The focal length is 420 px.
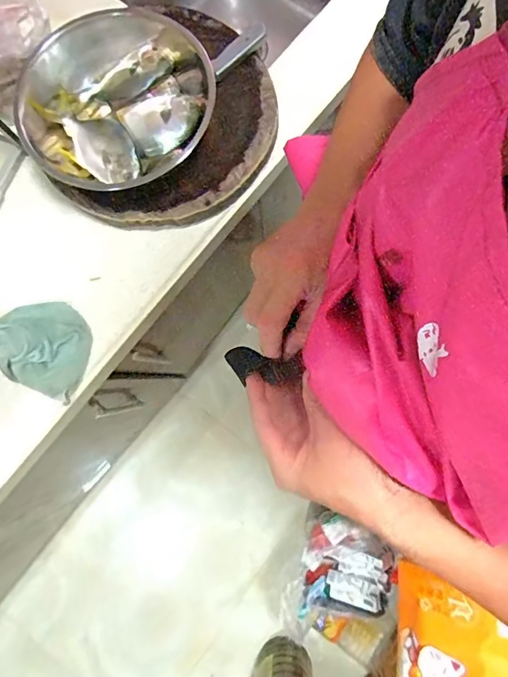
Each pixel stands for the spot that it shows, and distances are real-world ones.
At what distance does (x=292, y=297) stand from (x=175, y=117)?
40.2 centimetres

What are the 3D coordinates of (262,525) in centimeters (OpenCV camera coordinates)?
(3.6, 55.4, 136.0)

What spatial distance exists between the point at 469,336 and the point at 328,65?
74.3cm

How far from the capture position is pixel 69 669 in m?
1.308

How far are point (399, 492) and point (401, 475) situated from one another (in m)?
0.027

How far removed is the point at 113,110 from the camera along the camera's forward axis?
0.584 m

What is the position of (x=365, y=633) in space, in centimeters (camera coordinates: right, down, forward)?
(32.5, 82.2, 128.6)

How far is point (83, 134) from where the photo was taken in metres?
0.581

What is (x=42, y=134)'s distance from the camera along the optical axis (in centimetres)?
60.6

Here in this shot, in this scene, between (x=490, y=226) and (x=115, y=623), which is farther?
(x=115, y=623)

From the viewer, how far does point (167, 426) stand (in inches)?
53.87

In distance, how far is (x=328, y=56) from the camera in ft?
2.360

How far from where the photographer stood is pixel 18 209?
2.132ft

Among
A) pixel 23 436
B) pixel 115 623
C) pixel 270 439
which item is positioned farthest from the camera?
pixel 115 623

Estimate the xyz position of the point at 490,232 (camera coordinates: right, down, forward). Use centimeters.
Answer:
(10.2, -4.6, 16.9)

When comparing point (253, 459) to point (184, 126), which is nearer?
point (184, 126)

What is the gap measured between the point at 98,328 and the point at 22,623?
112.6cm

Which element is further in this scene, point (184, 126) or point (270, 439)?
point (184, 126)

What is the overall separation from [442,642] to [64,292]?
33.63 inches

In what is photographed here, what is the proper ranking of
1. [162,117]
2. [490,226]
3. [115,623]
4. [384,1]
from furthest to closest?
1. [115,623]
2. [384,1]
3. [162,117]
4. [490,226]

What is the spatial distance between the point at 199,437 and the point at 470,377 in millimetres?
1212

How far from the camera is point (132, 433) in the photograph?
1.312 metres

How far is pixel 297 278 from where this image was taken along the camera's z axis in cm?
32.5
